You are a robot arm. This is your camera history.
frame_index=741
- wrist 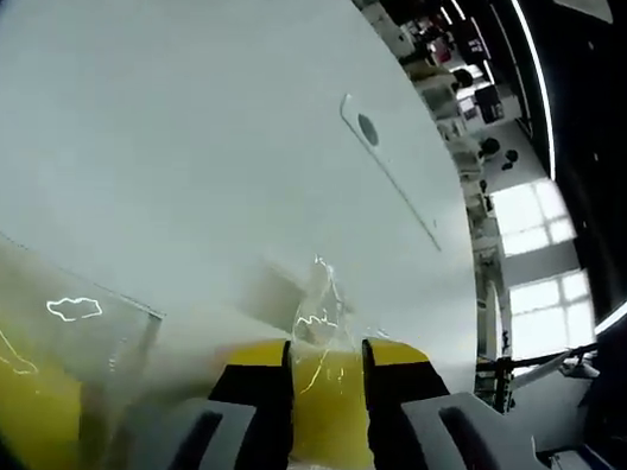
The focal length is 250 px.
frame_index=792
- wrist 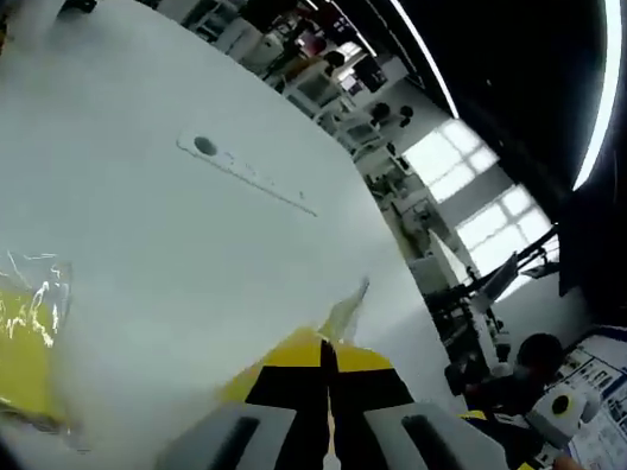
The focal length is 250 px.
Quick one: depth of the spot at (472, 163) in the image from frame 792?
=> Roughly 443cm.
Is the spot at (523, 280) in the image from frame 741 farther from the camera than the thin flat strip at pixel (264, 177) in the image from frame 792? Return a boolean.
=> True
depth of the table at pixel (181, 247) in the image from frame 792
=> Roughly 23cm.
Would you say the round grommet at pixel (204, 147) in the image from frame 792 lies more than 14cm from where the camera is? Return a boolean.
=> True
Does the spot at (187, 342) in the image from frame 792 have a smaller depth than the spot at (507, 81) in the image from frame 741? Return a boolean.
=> True
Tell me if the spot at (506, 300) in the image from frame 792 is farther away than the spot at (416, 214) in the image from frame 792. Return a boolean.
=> False
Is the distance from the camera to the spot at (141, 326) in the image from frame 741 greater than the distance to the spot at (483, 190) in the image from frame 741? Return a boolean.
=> False
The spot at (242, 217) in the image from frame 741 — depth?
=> Roughly 13cm.
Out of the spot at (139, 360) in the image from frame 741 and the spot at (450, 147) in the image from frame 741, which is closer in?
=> The spot at (139, 360) in the image from frame 741.
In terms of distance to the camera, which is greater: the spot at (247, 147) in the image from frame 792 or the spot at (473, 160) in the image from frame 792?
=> The spot at (473, 160) in the image from frame 792.
